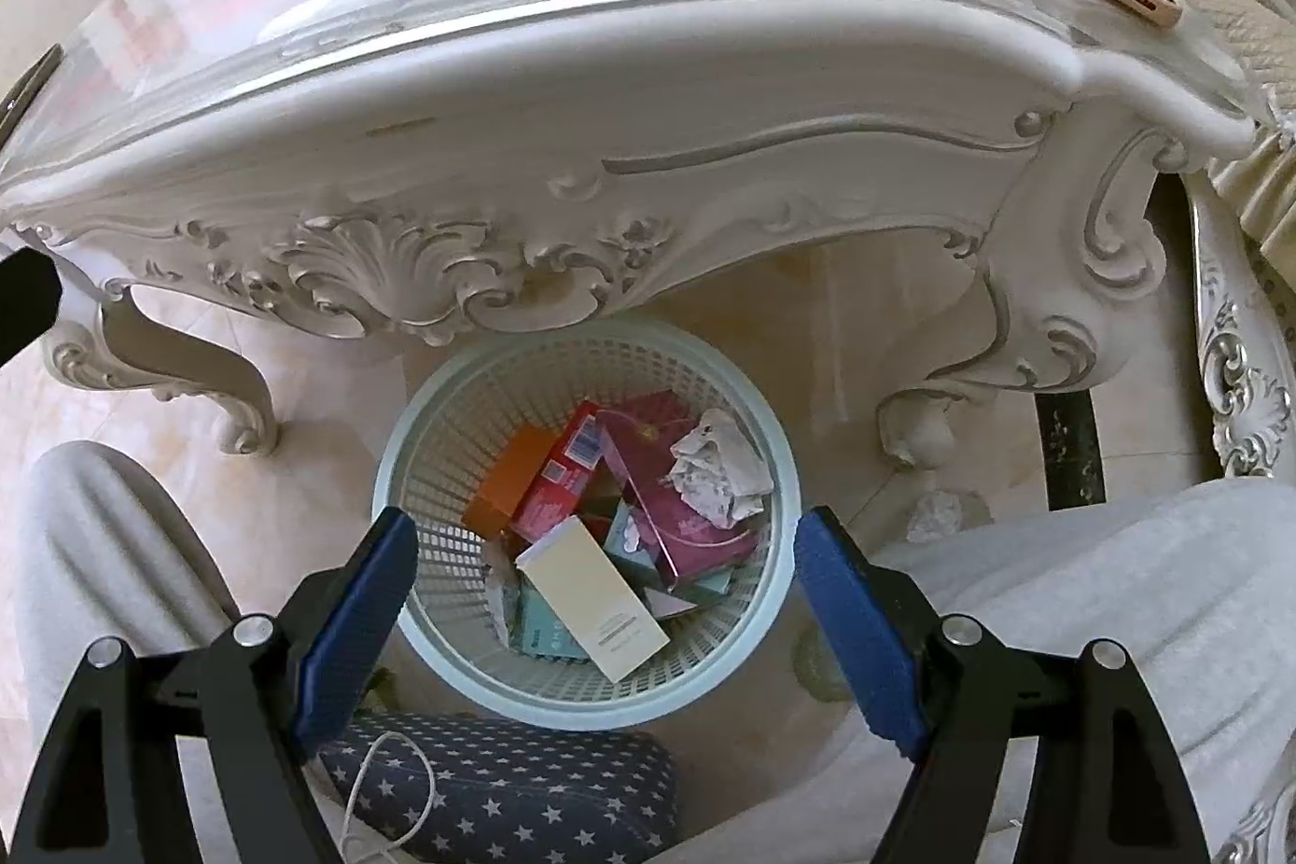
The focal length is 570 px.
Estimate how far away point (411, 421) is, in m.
0.345
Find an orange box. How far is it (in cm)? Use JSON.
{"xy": [498, 496], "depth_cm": 38.7}
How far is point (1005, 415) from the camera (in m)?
0.511
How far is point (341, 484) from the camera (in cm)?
58.2
